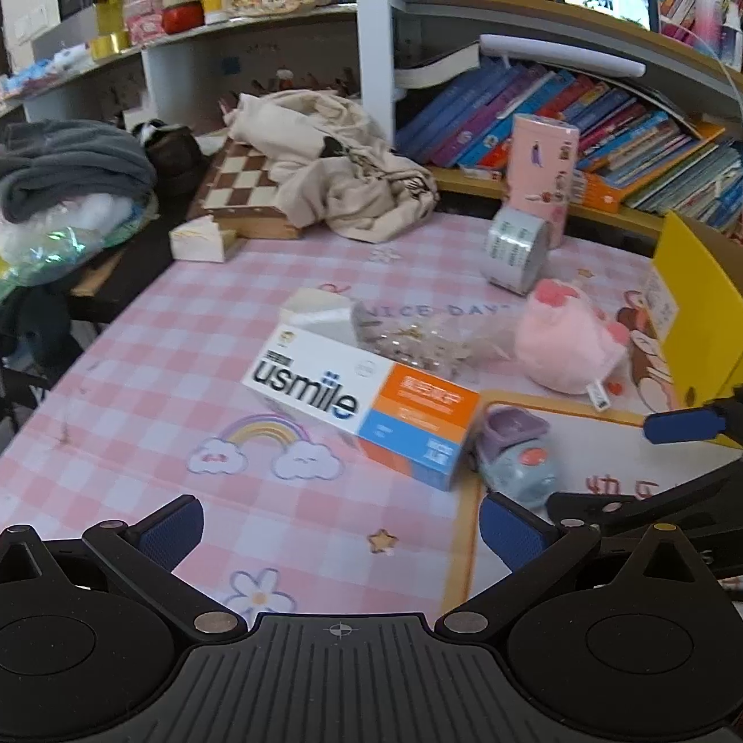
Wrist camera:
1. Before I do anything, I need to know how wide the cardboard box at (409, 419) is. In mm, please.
55 mm.
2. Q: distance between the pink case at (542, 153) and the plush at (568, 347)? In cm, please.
27.6 cm.
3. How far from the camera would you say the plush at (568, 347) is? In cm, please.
26.6 cm.
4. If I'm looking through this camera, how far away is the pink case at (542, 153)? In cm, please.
38.7 cm.
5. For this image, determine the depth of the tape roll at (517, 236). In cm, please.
34.9 cm.
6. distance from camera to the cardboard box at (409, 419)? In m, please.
0.240 m.
